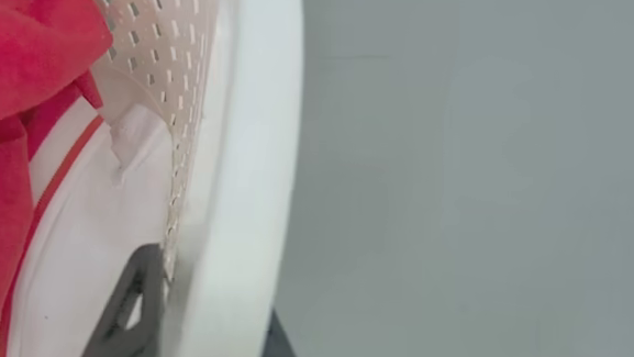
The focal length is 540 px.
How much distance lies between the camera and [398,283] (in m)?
0.241

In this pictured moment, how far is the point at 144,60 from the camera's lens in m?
0.186

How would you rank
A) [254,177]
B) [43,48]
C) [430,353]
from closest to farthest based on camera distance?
[254,177]
[43,48]
[430,353]

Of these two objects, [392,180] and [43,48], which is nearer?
[43,48]

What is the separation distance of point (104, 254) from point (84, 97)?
0.173 feet

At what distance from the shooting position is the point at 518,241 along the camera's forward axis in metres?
0.250

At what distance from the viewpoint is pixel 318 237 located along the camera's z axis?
9.34 inches

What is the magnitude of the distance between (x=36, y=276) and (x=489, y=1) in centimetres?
22.1

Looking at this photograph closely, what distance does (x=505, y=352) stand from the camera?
0.794ft

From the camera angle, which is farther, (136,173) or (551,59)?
(551,59)

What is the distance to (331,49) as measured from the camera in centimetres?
25.1

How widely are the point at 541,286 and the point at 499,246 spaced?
0.84 inches

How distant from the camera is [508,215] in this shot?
0.251 meters

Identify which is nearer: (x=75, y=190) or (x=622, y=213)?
(x=75, y=190)

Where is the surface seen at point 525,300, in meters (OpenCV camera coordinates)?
(0.080, 0.048, 0.246)

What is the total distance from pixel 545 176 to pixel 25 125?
0.677 ft

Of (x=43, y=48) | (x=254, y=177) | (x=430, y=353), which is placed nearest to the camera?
(x=254, y=177)

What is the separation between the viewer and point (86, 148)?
167 mm

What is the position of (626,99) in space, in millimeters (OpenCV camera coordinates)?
(126, -33, 265)

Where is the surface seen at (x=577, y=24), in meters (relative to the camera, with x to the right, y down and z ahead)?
(0.110, -0.067, 0.268)

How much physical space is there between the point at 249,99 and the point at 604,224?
226mm

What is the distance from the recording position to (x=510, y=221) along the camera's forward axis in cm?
25.1

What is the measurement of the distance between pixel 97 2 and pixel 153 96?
0.038m
